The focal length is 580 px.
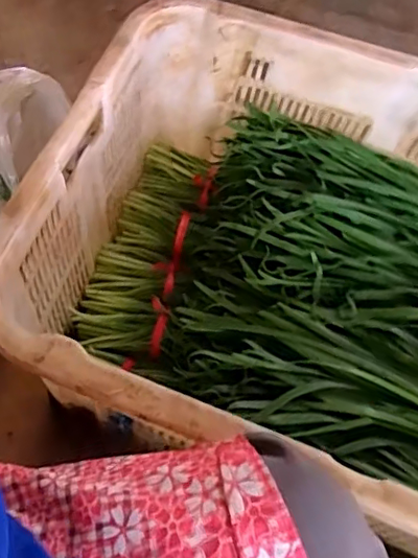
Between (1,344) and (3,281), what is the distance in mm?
60

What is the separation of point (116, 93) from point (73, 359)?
322 mm

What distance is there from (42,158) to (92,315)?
29.4cm

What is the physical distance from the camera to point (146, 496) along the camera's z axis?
1.177 ft

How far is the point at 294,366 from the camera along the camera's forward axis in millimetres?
641

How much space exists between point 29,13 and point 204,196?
2.110 ft

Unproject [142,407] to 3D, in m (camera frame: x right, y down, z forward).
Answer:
(-0.052, 0.094, 0.457)

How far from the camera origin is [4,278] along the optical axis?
1.633 feet

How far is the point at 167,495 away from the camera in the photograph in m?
0.360

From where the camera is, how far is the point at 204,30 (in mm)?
686

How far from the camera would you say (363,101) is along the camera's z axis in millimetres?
717

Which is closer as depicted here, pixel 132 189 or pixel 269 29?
pixel 269 29

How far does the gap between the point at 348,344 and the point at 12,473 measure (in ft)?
1.315

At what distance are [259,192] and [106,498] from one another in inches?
17.77

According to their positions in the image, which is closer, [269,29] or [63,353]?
[63,353]

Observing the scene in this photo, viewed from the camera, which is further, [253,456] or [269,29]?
[269,29]

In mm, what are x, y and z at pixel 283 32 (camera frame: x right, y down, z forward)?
(86, -286, 659)

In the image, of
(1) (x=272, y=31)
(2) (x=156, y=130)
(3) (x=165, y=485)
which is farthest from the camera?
(2) (x=156, y=130)

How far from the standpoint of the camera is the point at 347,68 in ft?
2.222

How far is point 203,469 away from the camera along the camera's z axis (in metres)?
0.376

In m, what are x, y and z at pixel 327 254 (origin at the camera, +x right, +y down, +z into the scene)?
(0.134, -0.032, 0.706)

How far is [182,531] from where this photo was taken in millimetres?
345

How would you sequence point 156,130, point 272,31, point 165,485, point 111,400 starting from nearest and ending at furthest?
point 165,485 < point 111,400 < point 272,31 < point 156,130
